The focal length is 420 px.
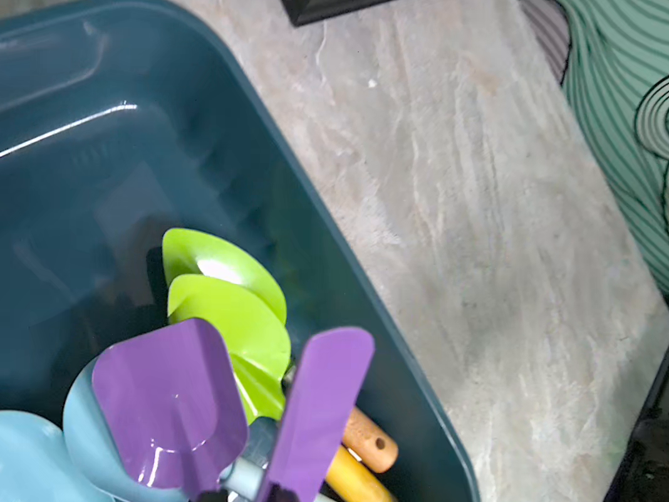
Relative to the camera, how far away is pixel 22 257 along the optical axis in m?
0.192

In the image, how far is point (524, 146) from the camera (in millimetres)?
530

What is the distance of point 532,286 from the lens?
0.482 meters

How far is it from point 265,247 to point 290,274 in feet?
0.077

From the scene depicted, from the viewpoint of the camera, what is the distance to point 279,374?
26.1 cm

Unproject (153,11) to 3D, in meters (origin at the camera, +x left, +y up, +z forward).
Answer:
(0.090, 0.111, 0.198)

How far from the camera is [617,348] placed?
1.841 feet

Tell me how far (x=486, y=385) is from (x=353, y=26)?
32.1 centimetres

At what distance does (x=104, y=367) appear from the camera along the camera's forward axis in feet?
0.577

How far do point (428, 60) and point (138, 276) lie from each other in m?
0.358

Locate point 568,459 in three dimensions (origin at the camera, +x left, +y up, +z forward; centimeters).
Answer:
(-21.9, -19.0, 45.9)

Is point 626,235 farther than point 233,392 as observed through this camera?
Yes

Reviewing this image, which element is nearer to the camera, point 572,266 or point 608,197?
point 572,266

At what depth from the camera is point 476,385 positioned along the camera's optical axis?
39.6 cm

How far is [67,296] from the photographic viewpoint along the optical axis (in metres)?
0.202

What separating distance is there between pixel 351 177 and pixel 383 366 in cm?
15.1

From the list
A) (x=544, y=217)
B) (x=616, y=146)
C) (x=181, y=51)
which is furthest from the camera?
(x=616, y=146)
